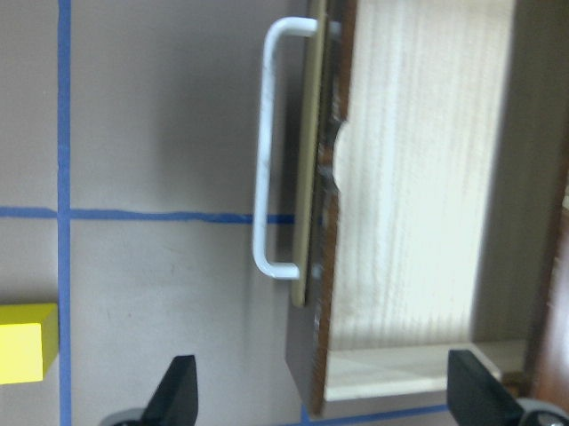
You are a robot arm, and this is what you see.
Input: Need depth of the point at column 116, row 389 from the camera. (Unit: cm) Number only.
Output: 40.3
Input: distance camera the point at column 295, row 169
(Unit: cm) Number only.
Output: 42.2
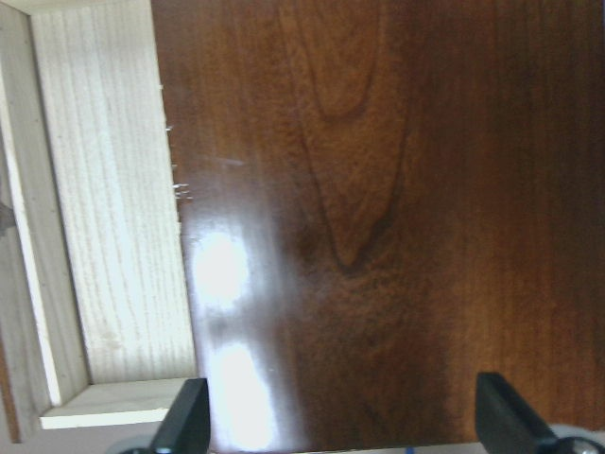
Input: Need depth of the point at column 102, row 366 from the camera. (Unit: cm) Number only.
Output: 37.0
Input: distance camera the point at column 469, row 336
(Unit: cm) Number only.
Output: 26.8
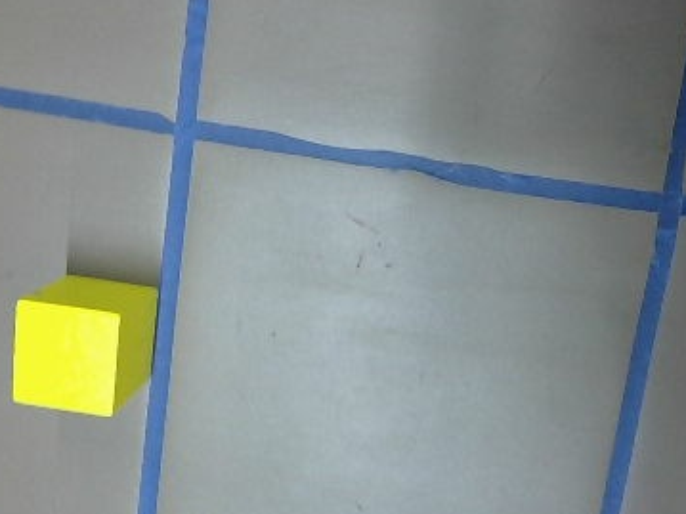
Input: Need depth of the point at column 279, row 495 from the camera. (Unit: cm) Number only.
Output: 48.1
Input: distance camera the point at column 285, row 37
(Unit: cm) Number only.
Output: 43.0
